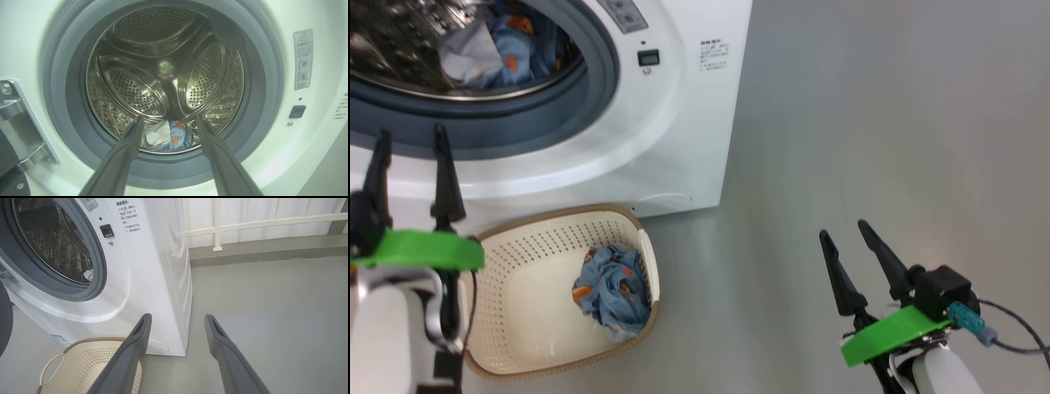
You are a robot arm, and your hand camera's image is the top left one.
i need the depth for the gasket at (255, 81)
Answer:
The depth is 19.2 cm.
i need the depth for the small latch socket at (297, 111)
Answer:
The depth is 19.7 cm.
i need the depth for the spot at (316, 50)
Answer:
The depth is 15.8 cm.
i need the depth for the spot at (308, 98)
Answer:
The depth is 18.9 cm.
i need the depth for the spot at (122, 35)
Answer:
The depth is 40.3 cm.
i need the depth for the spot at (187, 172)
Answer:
The depth is 25.8 cm.
